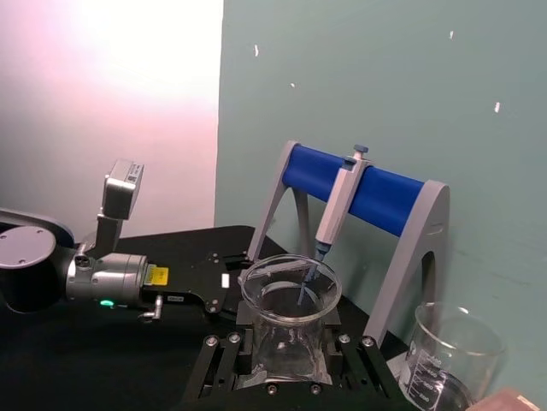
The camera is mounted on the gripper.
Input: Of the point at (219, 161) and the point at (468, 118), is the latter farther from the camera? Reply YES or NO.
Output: NO
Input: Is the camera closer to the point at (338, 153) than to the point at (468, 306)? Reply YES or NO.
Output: NO
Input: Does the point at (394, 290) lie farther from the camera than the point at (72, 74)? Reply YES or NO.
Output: NO
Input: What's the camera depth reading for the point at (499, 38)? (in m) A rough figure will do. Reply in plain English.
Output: I'd say 0.38 metres.
